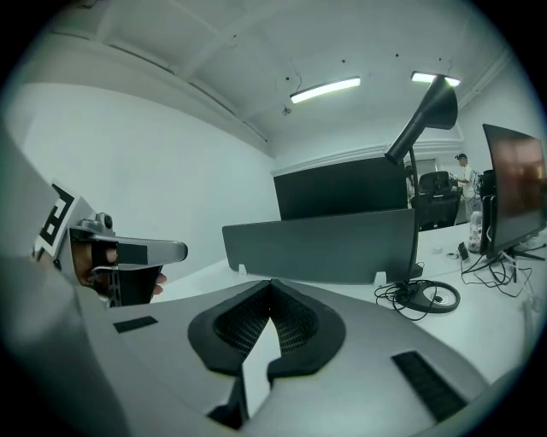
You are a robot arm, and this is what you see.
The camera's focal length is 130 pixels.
point (x=210, y=305) depth estimate: 0.06 m.
point (x=279, y=235) depth from viewpoint: 0.50 m.
point (x=382, y=220) distance from viewpoint: 0.32 m.
depth gap point (x=249, y=119) vs point (x=197, y=147): 1.42 m.
point (x=261, y=206) camera depth: 2.65 m.
